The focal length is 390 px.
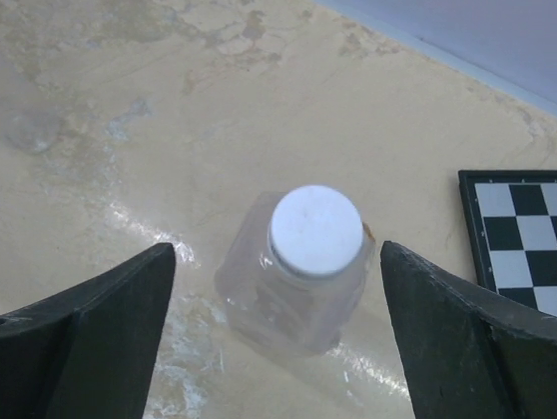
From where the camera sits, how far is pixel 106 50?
46.5 centimetres

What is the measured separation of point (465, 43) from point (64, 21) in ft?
1.62

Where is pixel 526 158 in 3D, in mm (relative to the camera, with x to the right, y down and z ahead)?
(281, -58, 439)

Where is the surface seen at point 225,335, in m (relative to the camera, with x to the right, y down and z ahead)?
(-0.049, 0.116, 0.365)

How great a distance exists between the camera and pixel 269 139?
1.423ft

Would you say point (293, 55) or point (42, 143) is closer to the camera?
point (42, 143)

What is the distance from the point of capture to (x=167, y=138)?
429 mm

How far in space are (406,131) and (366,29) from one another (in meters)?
0.15

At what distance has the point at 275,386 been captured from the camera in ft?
1.16

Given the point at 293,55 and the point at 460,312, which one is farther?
the point at 293,55

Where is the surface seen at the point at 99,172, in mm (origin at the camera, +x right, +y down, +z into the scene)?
(-189, -39, 413)

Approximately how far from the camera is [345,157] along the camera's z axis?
430 mm

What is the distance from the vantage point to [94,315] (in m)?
0.09

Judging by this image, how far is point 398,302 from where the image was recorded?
12.8cm

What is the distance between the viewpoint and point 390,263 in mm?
137

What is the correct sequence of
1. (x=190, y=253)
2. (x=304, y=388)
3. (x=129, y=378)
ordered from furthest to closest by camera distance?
(x=190, y=253) > (x=304, y=388) > (x=129, y=378)

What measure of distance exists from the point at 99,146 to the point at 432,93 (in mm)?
386

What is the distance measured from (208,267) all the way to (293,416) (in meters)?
0.15

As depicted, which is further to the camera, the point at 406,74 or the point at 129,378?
the point at 406,74

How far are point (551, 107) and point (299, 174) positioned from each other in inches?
12.67

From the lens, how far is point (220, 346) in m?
0.36

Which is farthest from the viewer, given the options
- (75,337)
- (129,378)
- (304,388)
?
(304,388)
